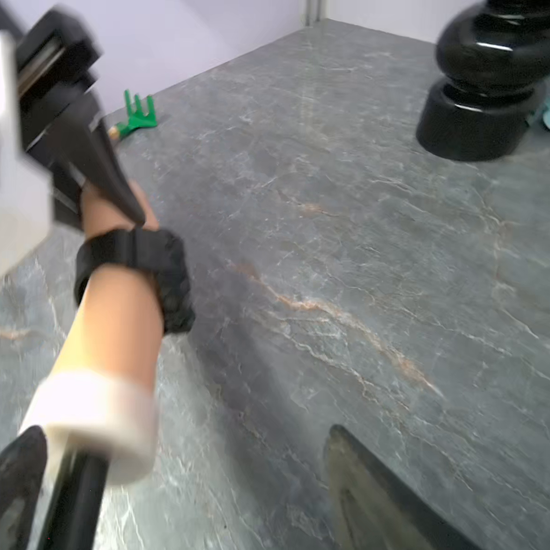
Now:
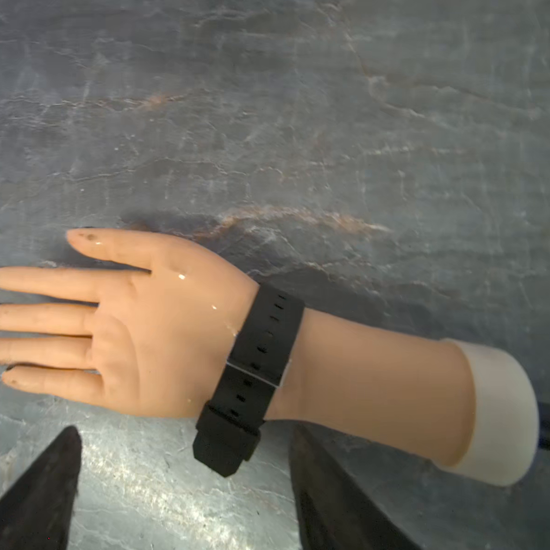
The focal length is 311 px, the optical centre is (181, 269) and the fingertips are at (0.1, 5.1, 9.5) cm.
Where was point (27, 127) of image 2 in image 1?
[222, 180]
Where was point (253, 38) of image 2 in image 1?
[410, 208]
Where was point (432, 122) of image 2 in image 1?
[544, 347]
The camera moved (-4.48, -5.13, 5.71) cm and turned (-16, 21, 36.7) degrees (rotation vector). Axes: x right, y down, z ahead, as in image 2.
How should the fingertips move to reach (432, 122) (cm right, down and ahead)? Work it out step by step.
Same point in image 1: (544, 347)
Lens distortion: small
Corrected for the turn = (544, 347) rotated by (16, -21, -36.7) degrees = (323, 104)
Shift in x = 323 - 432 = -109 px
Pixels from centre = 323 - 181 = 142 px
Depth = (focal length * move right - pixels from centre * move ahead) / shift = (311 * (-4.48) - 142 * 5.71) / (-109) = (-1393.28 - 810.82) / (-109) = -2204.1 / (-109) = 20.2 cm
Right of the camera: about 16.3 cm
Down from the camera: about -8.9 cm
Offset = (right, down, depth) - fingertips = (16.3, -8.9, 20.2) - (0.1, 5.1, 9.5) = (16.2, -14.0, 10.7) cm
If I closed now, would that point be between the fingertips? no
